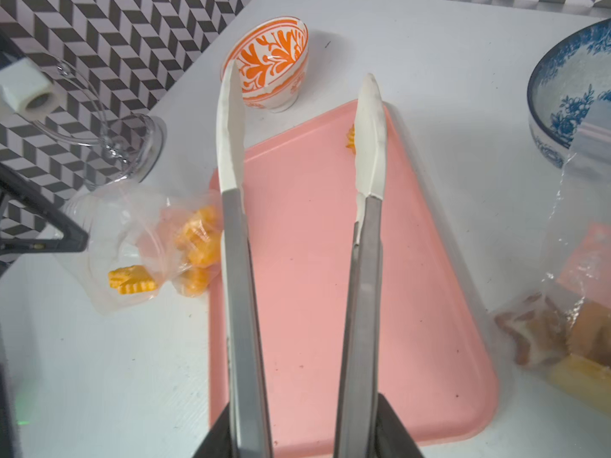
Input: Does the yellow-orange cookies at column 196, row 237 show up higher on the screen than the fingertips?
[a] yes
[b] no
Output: a
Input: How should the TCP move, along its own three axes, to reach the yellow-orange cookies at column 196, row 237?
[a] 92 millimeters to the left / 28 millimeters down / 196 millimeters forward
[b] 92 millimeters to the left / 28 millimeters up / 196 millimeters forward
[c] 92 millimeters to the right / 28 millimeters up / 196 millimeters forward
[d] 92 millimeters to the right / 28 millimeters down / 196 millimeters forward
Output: a
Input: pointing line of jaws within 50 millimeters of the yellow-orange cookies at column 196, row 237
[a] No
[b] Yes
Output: a
